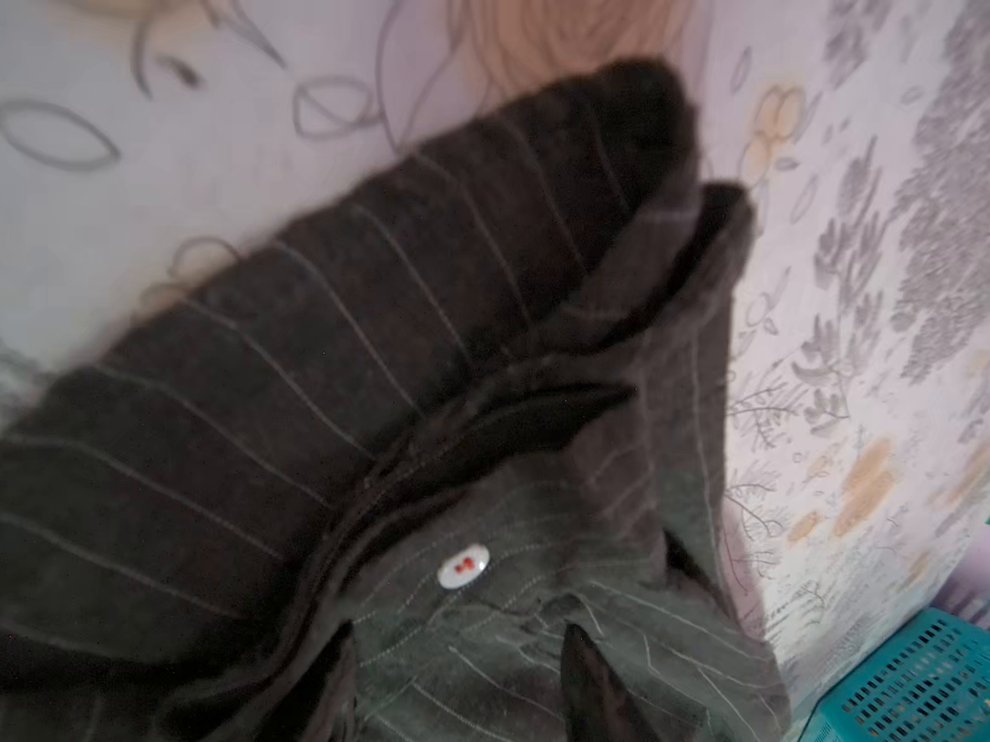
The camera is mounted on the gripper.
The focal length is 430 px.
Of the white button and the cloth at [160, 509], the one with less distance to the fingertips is the white button.
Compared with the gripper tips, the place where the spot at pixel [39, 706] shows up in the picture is lower.
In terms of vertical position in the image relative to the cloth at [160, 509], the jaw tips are further down.
